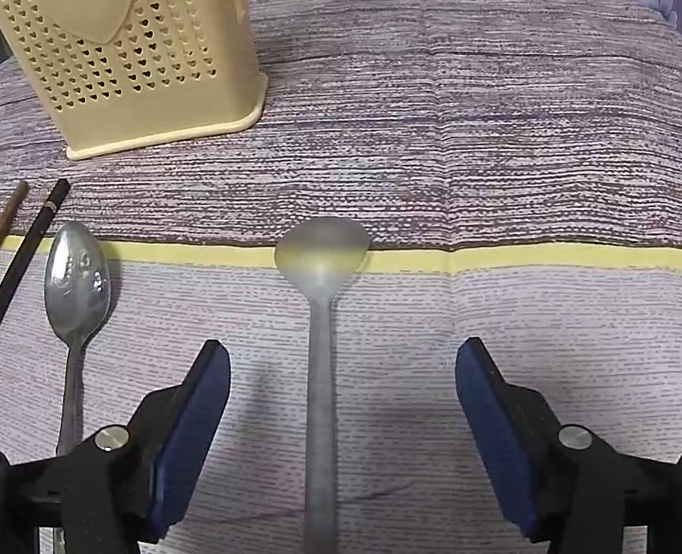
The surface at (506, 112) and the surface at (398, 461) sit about 18.2 cm from each other.
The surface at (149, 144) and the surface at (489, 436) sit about 24.1 cm from each other.
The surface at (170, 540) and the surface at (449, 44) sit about 31.0 cm from each other.
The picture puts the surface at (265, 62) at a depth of 29.5 cm.
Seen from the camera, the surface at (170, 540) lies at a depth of 12.1 cm.
